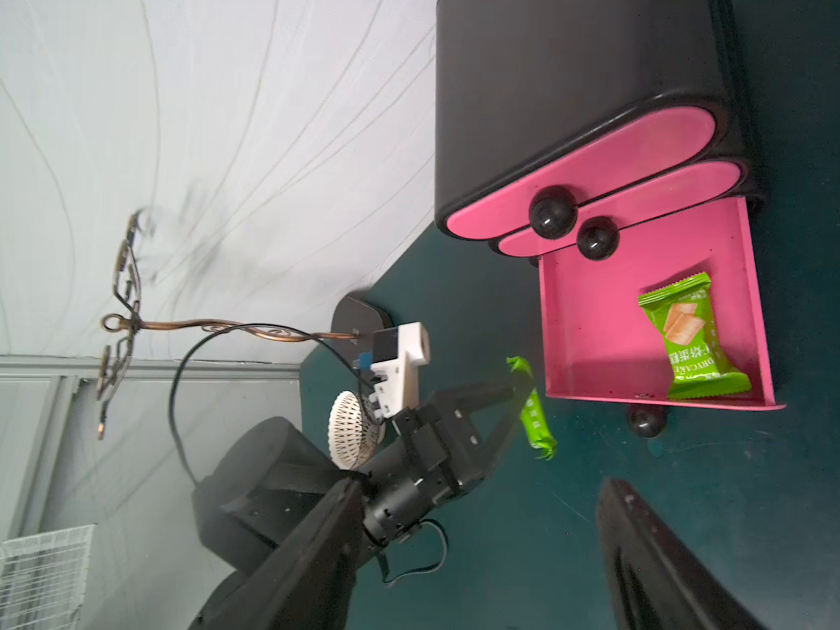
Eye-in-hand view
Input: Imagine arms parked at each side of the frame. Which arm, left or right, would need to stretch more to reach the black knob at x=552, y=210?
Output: left
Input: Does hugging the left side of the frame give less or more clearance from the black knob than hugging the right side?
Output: more
